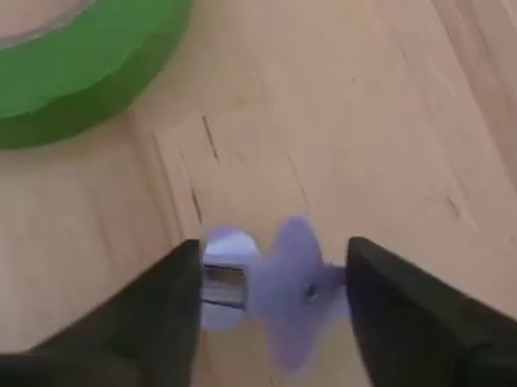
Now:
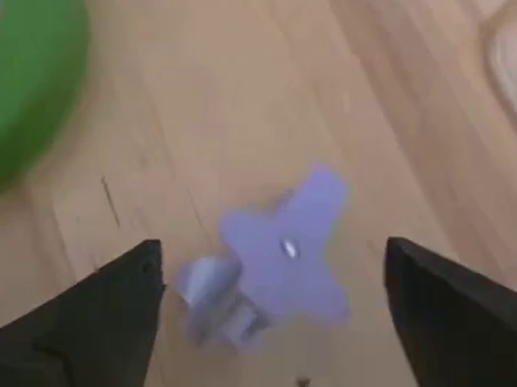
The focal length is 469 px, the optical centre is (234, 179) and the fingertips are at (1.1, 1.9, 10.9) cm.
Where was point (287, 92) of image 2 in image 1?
[376, 55]
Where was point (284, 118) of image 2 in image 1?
[373, 79]
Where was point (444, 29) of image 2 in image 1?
out of view
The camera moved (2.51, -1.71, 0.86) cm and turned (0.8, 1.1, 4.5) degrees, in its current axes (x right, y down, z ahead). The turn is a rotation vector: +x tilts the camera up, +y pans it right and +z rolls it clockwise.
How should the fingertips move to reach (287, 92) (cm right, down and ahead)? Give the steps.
Same point in image 1: (376, 55)
Lens distortion: small
Corrected for the turn = (376, 55) rotated by (-0.8, -1.1, -4.5) degrees = (356, 52)
Shift in x = 356 − 287 = 69 px
Pixels from centre = 356 − 234 = 122 px
Depth = (focal length × move right − pixels from centre × move ahead) / shift = (469 × 2.51 − 122 × 0.86) / 69 = (1177.19 − 104.92) / 69 = 1072.27 / 69 = 15.5 cm
Right of the camera = (x − centre x) × depth / focal length = (287 − 234) × 15.5 / 469 = 1.8 cm
Down from the camera = (y − centre y) × depth / focal length = (92 − 179) × 15.5 / 469 = -2.9 cm
From the fingertips = (right, down, depth) − fingertips = (1.8, -2.9, 15.5) − (1.1, 1.9, 10.9) = (0.7, -4.8, 4.6) cm
Between the fingers? no
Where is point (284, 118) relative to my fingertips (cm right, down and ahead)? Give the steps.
Same point in image 1: (373, 79)
Lens distortion: small
Corrected for the turn = (373, 79) rotated by (-0.8, -1.1, -4.5) degrees = (355, 76)
Shift in x = 355 − 284 = 71 px
Pixels from centre = 355 − 234 = 121 px
Depth = (focal length × move right − pixels from centre × move ahead) / shift = (469 × 2.51 − 121 × 0.86) / 71 = (1177.19 − 104.06) / 71 = 1073.13 / 71 = 15.1 cm
Right of the camera = (x − centre x) × depth / focal length = (284 − 234) × 15.1 / 469 = 1.6 cm
Down from the camera = (y − centre y) × depth / focal length = (118 − 179) × 15.1 / 469 = -2.0 cm
From the fingertips = (right, down, depth) − fingertips = (1.6, -2.0, 15.1) − (1.1, 1.9, 10.9) = (0.5, -3.9, 4.2) cm
Between the fingers? no
